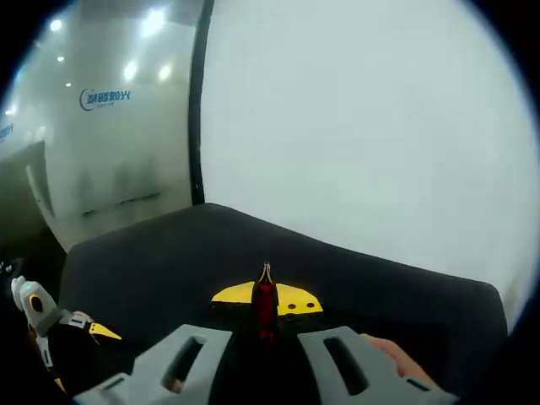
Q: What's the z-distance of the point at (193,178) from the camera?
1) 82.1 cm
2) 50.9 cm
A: 1
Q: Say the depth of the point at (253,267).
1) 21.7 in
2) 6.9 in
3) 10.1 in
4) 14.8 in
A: 4
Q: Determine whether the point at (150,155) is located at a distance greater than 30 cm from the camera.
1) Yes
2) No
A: 1
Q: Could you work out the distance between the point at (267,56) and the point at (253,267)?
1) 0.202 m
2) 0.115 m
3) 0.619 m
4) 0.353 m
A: 3
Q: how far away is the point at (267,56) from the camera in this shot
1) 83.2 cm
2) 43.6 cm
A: 2
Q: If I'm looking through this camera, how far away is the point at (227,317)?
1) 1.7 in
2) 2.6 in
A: 2
